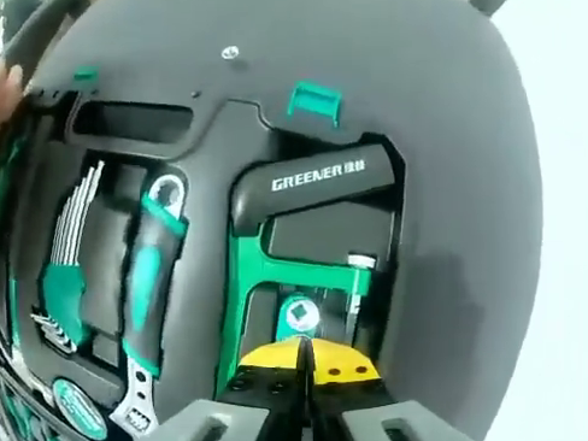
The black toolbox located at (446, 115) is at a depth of 7 inches.
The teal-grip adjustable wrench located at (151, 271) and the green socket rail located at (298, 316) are 3 inches apart.
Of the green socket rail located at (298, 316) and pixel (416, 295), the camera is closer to the green socket rail located at (298, 316).
